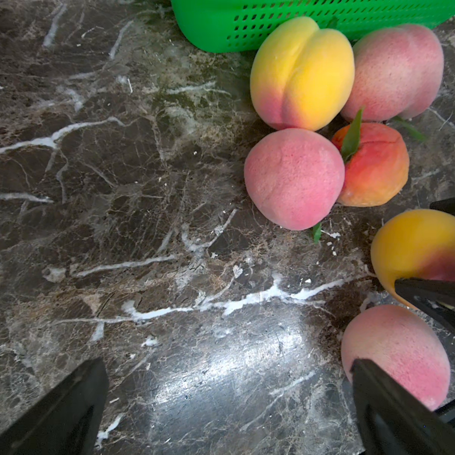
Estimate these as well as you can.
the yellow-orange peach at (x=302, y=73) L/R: right
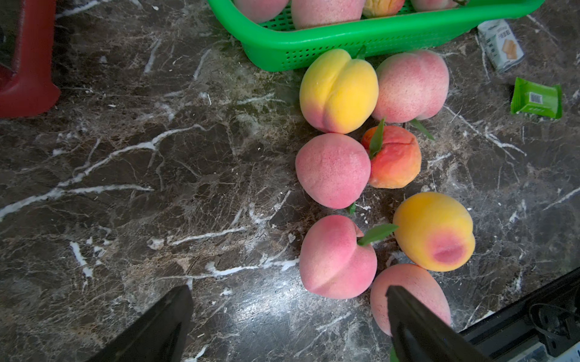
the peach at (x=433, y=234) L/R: right
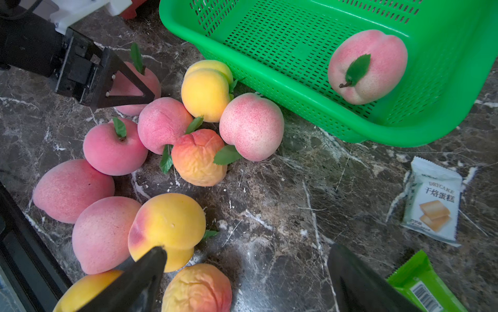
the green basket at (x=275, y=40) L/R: right
